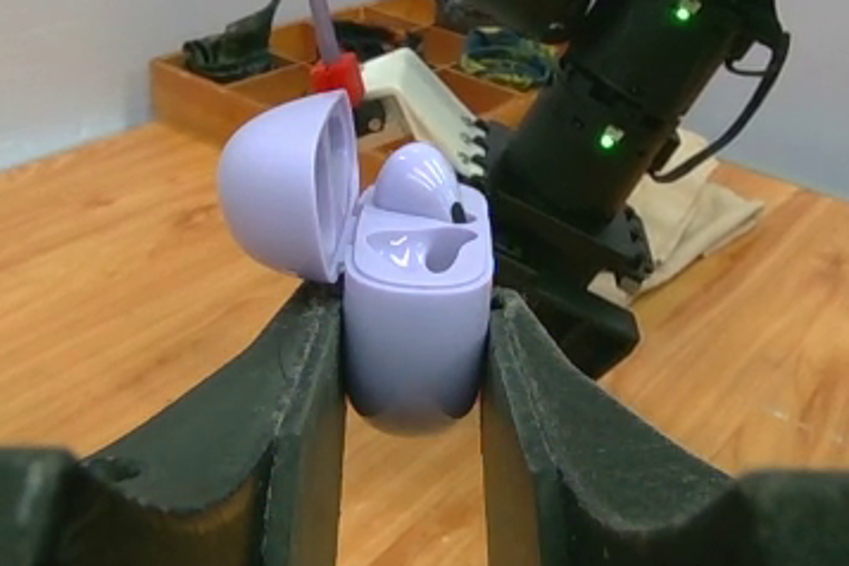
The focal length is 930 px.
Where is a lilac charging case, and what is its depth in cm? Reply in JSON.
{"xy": [407, 250], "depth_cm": 12.7}
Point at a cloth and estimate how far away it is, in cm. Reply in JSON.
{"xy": [693, 215], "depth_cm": 63.4}
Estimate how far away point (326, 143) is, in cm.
13.0
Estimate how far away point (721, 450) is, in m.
0.456
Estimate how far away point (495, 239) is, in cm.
38.0
